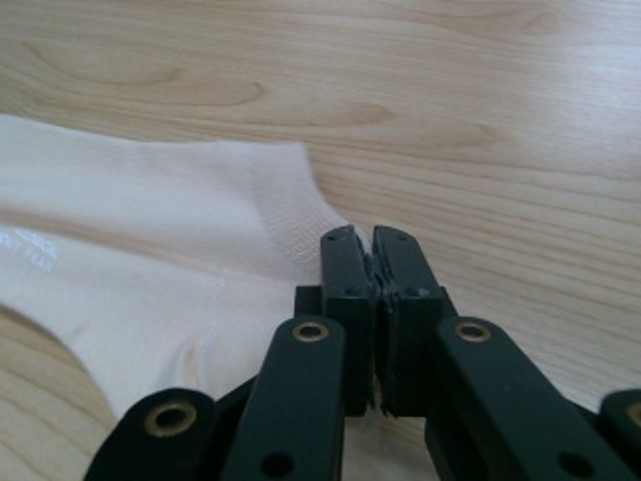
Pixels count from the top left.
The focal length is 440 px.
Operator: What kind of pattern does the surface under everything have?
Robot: It has a light wood-grain pattern with streaks and curved lines.
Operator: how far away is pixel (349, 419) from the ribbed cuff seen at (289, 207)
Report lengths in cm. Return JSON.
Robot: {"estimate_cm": 5.8}
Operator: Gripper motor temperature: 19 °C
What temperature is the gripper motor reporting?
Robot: The gripper motor is reporting 19 °C.
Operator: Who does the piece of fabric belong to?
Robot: Can't tell from the photo.
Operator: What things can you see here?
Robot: A pale piece of fabric that looks like a sock, a wooden surface, and a black two-fingered gripper.
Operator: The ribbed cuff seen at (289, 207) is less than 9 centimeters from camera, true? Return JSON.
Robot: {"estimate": false}
